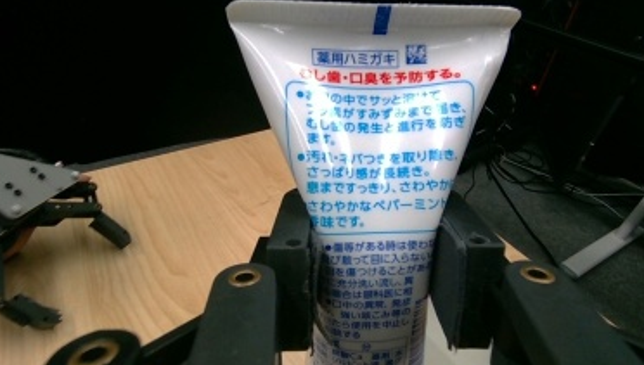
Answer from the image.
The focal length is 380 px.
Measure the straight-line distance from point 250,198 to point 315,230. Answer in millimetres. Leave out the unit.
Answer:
409
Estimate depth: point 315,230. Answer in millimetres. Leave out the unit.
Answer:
81
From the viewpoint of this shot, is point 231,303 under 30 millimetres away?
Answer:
No.
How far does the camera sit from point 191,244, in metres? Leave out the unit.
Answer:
0.412
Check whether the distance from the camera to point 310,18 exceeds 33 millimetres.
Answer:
Yes.
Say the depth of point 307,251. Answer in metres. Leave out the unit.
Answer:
0.072
